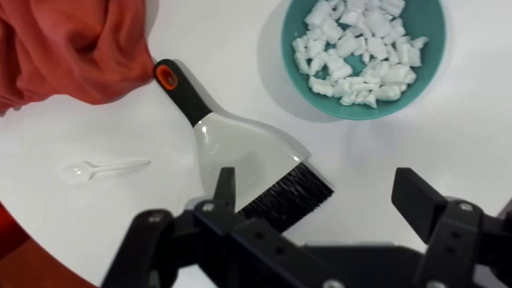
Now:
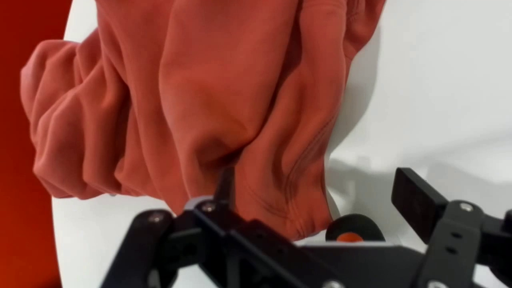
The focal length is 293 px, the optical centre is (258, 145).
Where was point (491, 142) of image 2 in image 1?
[213, 14]
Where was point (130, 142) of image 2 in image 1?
[23, 58]
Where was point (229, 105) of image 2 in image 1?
[81, 16]
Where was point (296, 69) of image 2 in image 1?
out of view
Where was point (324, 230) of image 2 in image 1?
[156, 79]
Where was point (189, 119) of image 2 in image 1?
[60, 25]
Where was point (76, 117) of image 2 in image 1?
out of view
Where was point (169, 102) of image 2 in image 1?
[44, 18]
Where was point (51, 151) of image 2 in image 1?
out of view
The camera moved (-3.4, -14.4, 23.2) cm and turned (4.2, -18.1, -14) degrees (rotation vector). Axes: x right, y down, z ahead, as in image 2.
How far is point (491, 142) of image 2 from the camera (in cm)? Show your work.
Same point in image 1: (213, 14)
Lens distortion: small
Corrected for the turn = (213, 14) rotated by (-4.2, 18.1, 14) degrees = (336, 41)
Parallax in x = 336 - 491 = -155 px
Pixels from centre = 336 - 258 = 78 px
Depth = (focal length · move right - pixels from centre · move ahead) / parallax = (293 · (-3.4) - 78 · 23.2) / (-155) = (-996.2 - 1809.6) / (-155) = -2805.8 / (-155) = 18.1 cm
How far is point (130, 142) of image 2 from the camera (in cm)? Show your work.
Same point in image 1: (23, 58)
Lens distortion: small
Corrected for the turn = (23, 58) rotated by (-4.2, 18.1, 14) degrees = (169, 58)
Parallax in y = 58 - 142 = -84 px
Pixels from centre = 58 - 145 = -87 px
Depth = (focal length · move down - pixels from centre · move ahead) / parallax = (293 · (-14.4) - (-87) · 23.2) / (-84) = (-4219.2 - (-2018.4)) / (-84) = -2200.8 / (-84) = 26.2 cm
